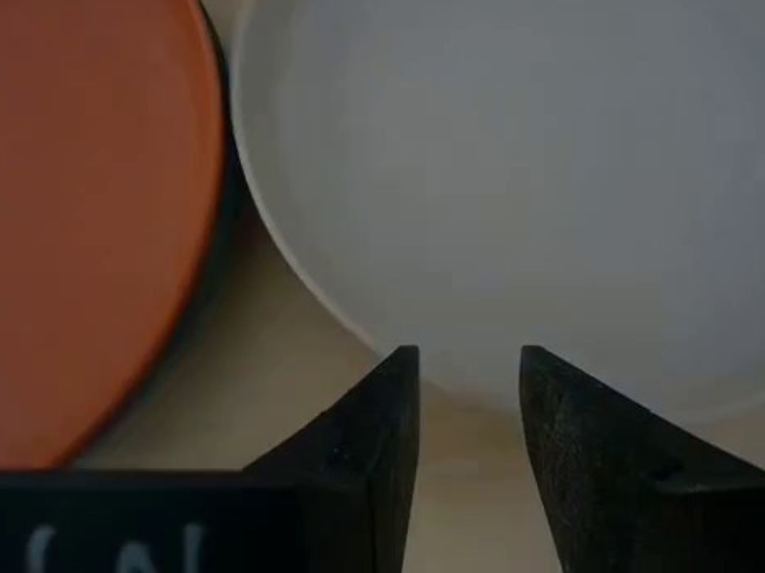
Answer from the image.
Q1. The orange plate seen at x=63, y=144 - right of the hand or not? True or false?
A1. False

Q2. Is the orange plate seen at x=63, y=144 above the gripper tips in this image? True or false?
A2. True

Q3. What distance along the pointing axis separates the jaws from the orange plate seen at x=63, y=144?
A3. Approx. 6.8 cm

